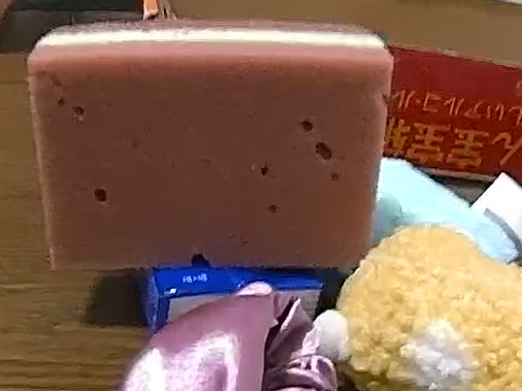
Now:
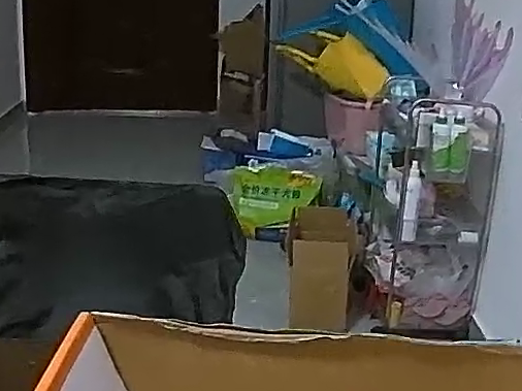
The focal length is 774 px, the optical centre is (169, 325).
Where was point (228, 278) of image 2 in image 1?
hidden
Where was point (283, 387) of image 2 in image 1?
[296, 14]
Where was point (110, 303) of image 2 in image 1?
hidden
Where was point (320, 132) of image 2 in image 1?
out of view
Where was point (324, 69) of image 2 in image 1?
out of view
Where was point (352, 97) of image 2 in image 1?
out of view
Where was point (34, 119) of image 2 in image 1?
out of view
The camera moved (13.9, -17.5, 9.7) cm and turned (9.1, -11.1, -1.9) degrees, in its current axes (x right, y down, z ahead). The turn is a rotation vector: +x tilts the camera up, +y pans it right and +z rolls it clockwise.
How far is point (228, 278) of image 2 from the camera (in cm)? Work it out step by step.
In image 1: hidden, so can't triangulate
Depth ≈ 114.8 cm
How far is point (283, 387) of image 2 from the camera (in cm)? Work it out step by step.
In image 1: (296, 14)
Lens distortion: too large to triangulate
Depth ≈ 43.7 cm
